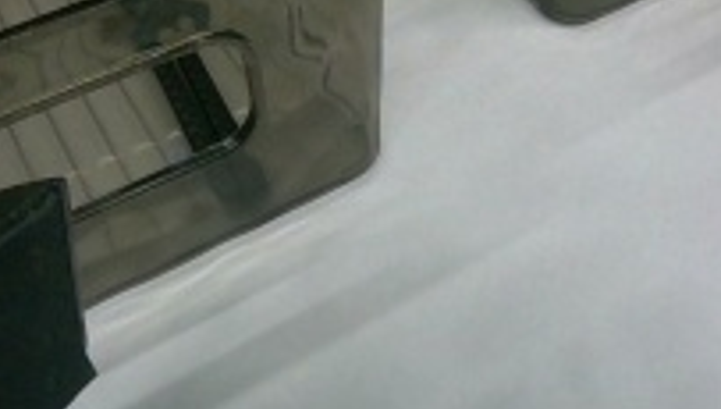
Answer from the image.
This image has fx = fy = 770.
Of the two, pixel 101,208 and pixel 619,1, which one is farther back?
1) pixel 101,208
2) pixel 619,1
=> 2
Range to pixel 467,236?
1) 7.3in
2) 4.2in
=> 1
Guess how far pixel 367,87 is from the lens.
1) 6.8in
2) 4.6in
=> 1
Pixel 449,186 closer than 16in to the lens?
1) No
2) Yes
=> 2
How far does the camera sit from pixel 271,360?
1) 2.6in
2) 6.6in
3) 4.1in
4) 10.7in
=> 2
